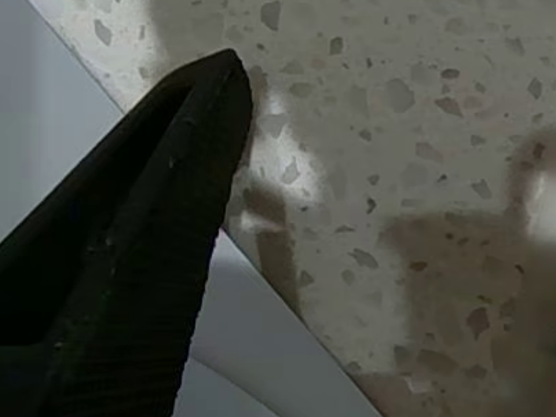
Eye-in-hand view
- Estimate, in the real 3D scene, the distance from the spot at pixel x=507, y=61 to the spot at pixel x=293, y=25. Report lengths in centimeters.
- approximately 3.1 centimetres
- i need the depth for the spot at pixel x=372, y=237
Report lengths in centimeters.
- approximately 13.8 centimetres
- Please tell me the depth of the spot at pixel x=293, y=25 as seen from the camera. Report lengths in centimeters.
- approximately 13.1 centimetres
